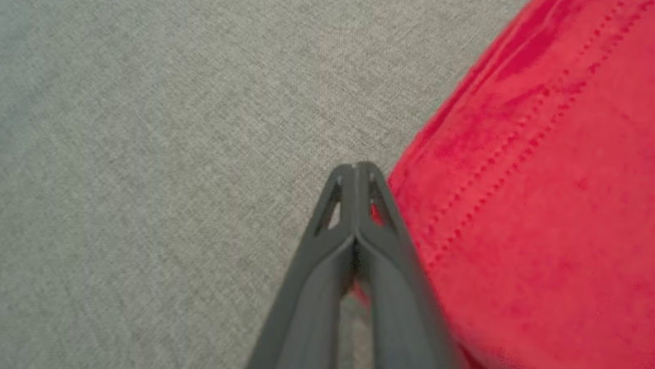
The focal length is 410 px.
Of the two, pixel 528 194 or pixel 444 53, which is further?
pixel 444 53

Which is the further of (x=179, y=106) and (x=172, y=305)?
(x=179, y=106)

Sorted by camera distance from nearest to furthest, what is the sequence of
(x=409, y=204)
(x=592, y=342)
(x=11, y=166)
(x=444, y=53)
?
(x=592, y=342) → (x=409, y=204) → (x=444, y=53) → (x=11, y=166)

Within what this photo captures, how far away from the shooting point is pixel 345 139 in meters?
0.123

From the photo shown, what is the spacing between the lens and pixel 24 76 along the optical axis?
17.5 centimetres

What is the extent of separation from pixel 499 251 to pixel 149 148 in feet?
0.374

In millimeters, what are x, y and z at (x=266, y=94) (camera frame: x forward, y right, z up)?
(138, -21, 31)

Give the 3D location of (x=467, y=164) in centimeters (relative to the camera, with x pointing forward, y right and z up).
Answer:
(11.2, 3.9, 0.6)

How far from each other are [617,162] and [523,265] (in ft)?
0.132

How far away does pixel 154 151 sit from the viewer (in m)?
0.139

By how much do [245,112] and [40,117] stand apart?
0.090m

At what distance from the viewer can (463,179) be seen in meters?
0.110

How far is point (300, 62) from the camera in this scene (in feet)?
0.464

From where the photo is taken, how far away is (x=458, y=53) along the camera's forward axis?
130 mm

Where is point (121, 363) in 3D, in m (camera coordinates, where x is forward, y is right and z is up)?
(0.113, -0.054, -0.047)

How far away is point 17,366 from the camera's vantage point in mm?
120

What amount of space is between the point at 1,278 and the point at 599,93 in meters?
0.194

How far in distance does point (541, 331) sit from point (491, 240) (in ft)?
0.074

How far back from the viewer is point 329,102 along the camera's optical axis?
0.131 m

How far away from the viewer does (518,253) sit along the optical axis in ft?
0.330

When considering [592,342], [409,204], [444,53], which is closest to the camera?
[592,342]

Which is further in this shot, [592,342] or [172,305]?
[172,305]

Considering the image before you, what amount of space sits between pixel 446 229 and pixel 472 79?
5.0cm
